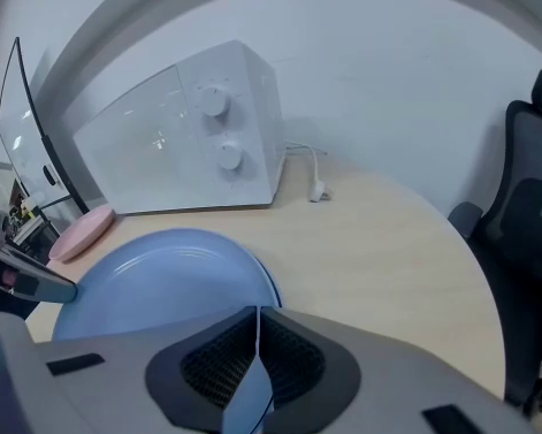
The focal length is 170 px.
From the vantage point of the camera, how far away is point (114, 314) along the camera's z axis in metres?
0.140

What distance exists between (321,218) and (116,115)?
39.6 centimetres

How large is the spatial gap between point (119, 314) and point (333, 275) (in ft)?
0.834

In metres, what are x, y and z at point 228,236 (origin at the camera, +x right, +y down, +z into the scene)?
(-0.067, 0.030, 0.264)

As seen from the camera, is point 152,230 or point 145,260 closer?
point 145,260

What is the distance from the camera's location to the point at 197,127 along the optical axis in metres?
0.223

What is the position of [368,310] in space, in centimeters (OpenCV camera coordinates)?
(9.7, 9.0, 14.5)

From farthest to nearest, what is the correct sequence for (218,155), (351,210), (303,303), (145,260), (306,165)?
(306,165), (351,210), (218,155), (145,260), (303,303)

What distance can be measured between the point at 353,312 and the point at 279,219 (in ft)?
0.573

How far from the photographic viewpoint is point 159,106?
0.207m

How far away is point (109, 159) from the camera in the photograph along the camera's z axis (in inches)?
10.79

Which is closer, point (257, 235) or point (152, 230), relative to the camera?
point (257, 235)

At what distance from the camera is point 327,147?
0.593 metres

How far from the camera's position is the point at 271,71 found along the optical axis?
33.3cm

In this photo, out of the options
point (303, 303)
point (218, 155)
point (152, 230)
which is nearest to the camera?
point (303, 303)

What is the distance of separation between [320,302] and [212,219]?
0.234 metres

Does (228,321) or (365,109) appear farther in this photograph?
(365,109)

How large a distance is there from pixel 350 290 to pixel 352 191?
0.206m

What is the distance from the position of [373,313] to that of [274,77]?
1.701 feet

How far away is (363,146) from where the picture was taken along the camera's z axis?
565 mm

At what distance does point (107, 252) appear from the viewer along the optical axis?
0.278 meters

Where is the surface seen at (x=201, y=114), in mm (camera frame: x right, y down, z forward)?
(-94, -143, 211)

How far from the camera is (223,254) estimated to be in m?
0.163
